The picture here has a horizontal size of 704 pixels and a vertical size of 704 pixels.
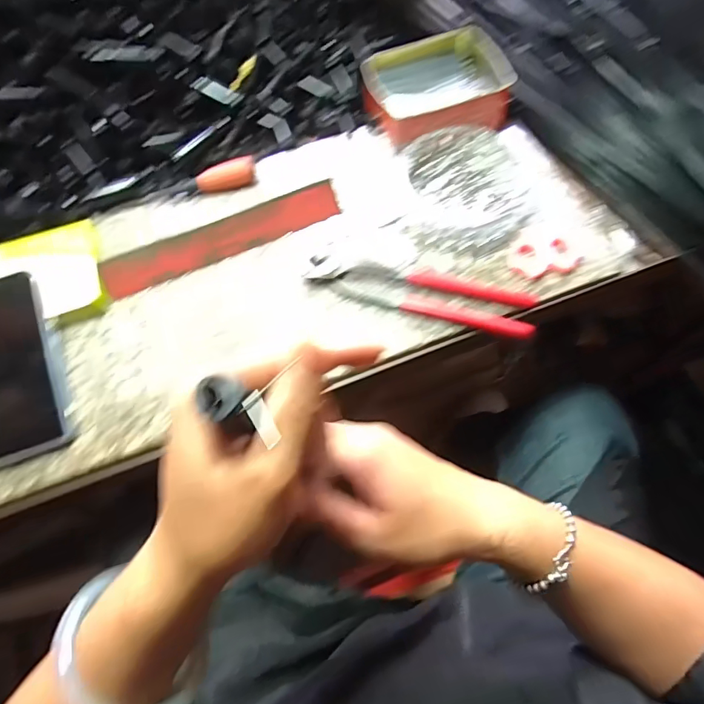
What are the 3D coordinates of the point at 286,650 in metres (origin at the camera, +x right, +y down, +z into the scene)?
(-0.057, 0.262, 0.411)

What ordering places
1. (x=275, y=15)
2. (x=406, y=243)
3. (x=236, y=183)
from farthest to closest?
1. (x=275, y=15)
2. (x=236, y=183)
3. (x=406, y=243)

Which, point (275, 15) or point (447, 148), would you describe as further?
point (275, 15)

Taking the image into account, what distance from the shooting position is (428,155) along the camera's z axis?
0.46m

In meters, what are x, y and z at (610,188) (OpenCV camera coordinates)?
(0.252, -0.159, 0.459)

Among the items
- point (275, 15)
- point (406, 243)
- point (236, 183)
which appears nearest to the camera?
point (406, 243)

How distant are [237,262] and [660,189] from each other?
398 millimetres

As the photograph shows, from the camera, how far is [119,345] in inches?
16.30

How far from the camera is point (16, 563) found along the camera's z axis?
82.8 cm

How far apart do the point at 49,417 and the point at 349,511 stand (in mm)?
277

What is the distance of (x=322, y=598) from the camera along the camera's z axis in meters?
0.51

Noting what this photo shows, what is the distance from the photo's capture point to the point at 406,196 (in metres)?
0.44

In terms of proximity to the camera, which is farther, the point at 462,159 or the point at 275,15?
the point at 275,15

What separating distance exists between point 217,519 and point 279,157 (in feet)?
1.33

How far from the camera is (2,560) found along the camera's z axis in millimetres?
811

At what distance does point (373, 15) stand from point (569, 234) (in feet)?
1.28

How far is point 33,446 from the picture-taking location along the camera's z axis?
1.227ft

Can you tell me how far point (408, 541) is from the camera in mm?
242

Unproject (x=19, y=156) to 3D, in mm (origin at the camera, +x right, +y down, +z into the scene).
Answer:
(-326, -192, 460)

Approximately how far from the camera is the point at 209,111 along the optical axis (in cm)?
51.3

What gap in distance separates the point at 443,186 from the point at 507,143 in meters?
0.08

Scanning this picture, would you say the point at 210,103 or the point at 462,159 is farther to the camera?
the point at 210,103

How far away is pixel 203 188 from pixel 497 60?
1.053 feet
